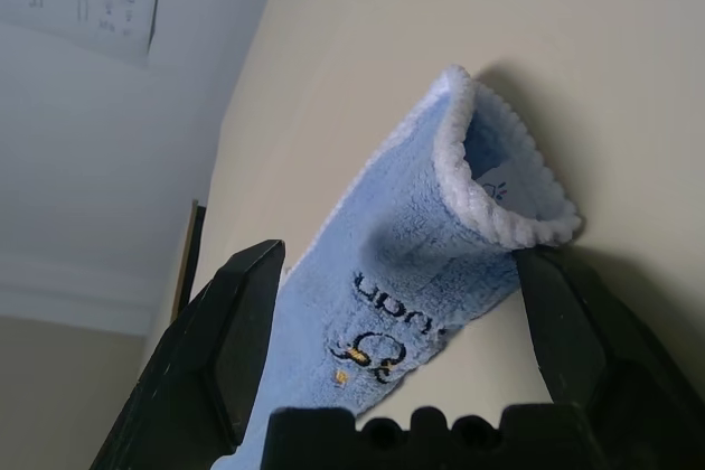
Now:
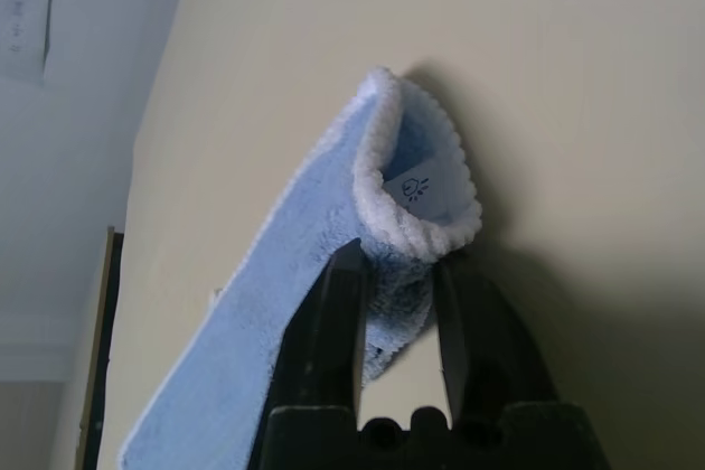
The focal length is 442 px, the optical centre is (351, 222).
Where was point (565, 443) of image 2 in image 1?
on the gripper
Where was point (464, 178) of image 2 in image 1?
moved
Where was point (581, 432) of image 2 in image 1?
on the gripper
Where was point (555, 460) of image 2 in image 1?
on the gripper
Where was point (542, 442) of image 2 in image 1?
on the gripper
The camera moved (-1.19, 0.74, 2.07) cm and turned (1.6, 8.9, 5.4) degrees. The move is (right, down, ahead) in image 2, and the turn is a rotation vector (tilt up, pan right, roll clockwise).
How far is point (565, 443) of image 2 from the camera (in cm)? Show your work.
Same point in image 1: it moves with the camera, so can't triangulate
Depth ≈ 6.1 cm
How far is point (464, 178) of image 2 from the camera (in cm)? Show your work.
Same point in image 1: it moved, so can't triangulate
Depth ≈ 13.0 cm
